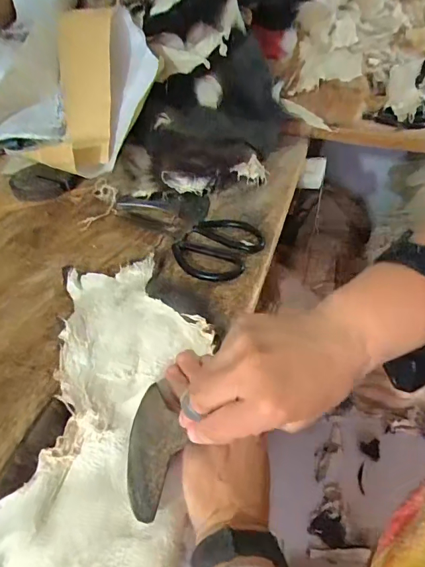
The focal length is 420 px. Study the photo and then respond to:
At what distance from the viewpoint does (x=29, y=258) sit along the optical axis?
21.71 inches

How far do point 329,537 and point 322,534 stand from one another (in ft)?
0.063

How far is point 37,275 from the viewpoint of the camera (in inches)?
20.74

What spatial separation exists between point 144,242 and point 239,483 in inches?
13.28

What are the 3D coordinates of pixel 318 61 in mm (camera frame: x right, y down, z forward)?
(200, -418, 787)

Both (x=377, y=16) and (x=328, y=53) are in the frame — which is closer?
(x=328, y=53)

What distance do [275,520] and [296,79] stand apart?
3.525 ft

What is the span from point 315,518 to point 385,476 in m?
0.259

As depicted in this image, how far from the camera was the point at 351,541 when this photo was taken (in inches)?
44.30

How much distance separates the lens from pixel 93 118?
62.5cm

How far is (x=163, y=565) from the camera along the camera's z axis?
11.31 inches

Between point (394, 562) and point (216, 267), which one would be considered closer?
point (394, 562)

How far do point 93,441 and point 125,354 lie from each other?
0.313 ft

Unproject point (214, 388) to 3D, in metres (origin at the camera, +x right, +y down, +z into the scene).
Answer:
(0.001, 0.067, 0.266)

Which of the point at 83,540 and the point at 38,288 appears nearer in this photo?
the point at 83,540

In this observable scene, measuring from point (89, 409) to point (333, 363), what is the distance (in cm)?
21.7

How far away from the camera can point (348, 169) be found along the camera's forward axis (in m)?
1.380

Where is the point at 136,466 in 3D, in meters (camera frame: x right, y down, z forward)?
(-0.060, 0.145, 0.331)

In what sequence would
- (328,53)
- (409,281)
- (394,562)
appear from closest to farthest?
1. (394,562)
2. (409,281)
3. (328,53)

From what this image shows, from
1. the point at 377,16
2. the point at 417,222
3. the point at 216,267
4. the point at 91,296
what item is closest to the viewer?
the point at 91,296

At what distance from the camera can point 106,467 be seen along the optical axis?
33.7 cm

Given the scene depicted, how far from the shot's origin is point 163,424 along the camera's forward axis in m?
0.336

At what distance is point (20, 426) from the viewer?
0.369 m
